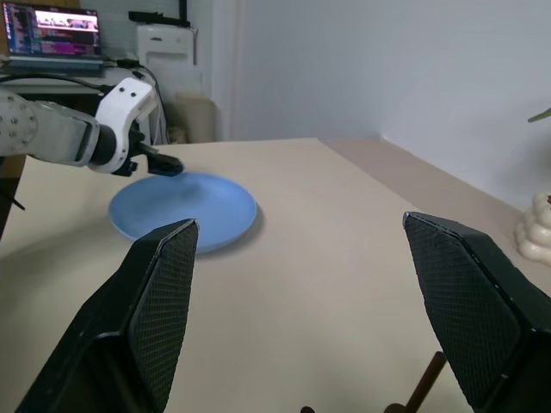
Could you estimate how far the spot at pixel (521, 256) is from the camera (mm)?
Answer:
491
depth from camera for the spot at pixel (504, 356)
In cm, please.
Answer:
6.1
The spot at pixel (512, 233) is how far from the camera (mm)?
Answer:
543
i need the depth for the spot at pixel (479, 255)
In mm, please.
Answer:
70
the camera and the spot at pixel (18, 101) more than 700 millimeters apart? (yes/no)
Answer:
No
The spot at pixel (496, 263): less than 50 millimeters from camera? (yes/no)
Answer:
No
